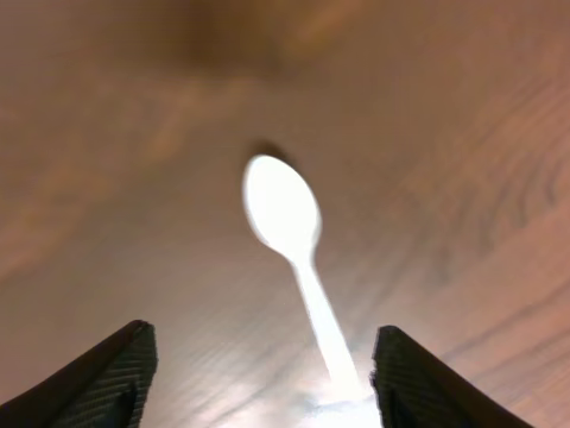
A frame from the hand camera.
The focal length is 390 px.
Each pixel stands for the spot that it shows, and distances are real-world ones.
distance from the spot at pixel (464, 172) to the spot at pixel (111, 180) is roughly 22.2 cm
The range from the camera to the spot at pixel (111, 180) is 23.4 cm.
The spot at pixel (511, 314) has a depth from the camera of 25.9 cm.
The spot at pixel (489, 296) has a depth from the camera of 25.7 cm.
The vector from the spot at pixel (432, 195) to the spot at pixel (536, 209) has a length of 6.8 cm.
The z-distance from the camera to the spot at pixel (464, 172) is 24.8 cm.
